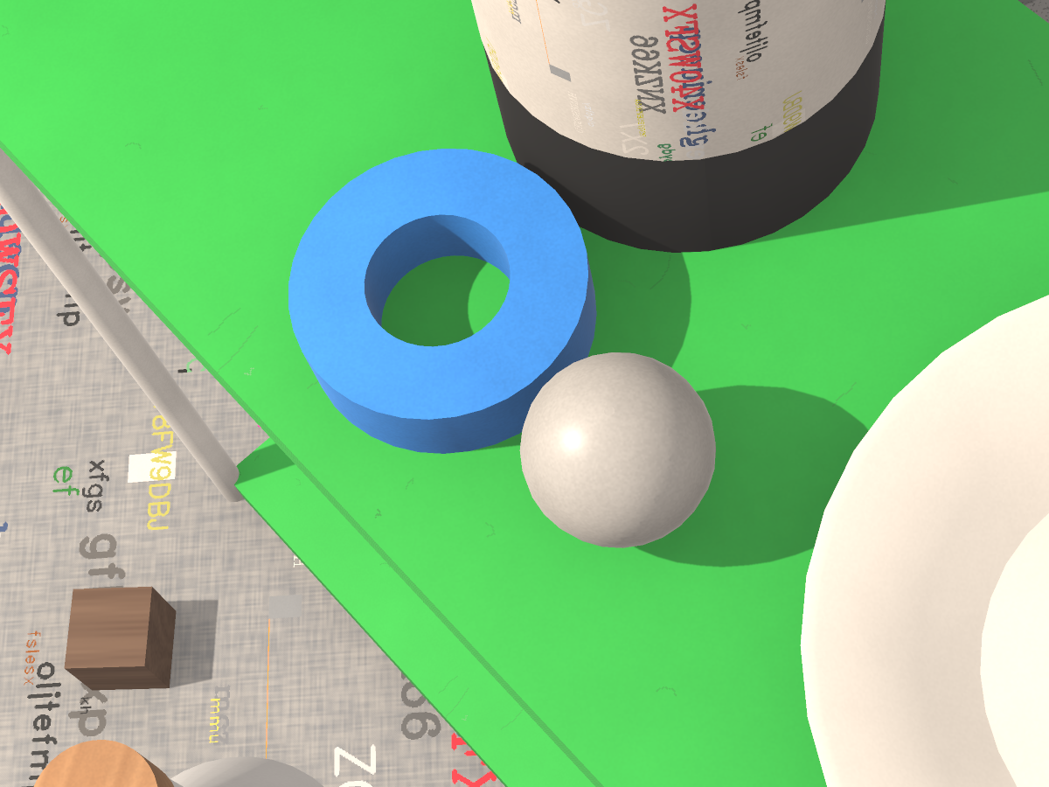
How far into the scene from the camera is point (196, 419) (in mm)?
707

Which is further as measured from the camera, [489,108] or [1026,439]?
[489,108]

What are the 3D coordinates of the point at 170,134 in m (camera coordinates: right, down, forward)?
(-0.085, -0.062, 0.455)

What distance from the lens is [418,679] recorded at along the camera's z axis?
717mm

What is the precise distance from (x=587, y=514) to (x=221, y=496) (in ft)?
1.405

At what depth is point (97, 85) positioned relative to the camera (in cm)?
46.4

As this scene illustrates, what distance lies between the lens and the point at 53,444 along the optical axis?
2.612ft

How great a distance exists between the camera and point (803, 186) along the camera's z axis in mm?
412

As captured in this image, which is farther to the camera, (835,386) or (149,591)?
(149,591)

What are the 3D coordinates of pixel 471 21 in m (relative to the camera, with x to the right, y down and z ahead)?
(-0.013, -0.090, 0.457)

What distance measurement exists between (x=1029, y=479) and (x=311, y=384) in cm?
15.6

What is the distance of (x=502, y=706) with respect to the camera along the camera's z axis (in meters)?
0.709

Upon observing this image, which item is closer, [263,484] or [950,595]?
[950,595]

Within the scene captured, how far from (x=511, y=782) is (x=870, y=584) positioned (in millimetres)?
351

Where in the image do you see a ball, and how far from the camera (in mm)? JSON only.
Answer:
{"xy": [618, 449], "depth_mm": 365}

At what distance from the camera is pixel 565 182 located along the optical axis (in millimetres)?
414

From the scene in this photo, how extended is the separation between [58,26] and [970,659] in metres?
0.270

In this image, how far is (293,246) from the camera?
17.23 inches
